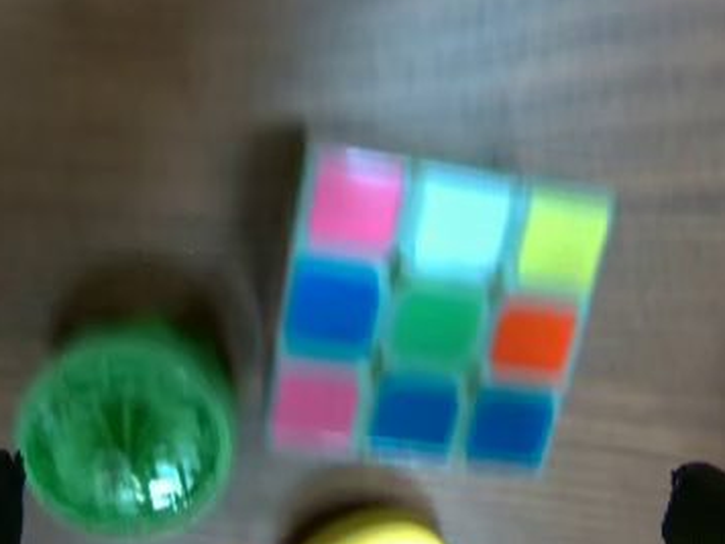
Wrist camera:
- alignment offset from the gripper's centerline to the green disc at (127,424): 5.1 cm left; 3.2 cm down
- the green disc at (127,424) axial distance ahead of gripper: 5.0 cm
